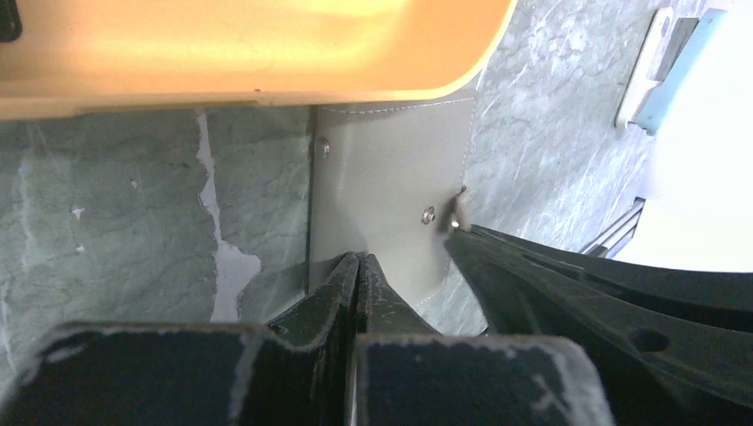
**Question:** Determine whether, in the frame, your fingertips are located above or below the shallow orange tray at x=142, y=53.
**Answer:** below

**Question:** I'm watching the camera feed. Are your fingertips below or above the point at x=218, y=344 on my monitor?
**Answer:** above

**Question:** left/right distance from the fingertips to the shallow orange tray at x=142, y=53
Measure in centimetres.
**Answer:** left 4.5

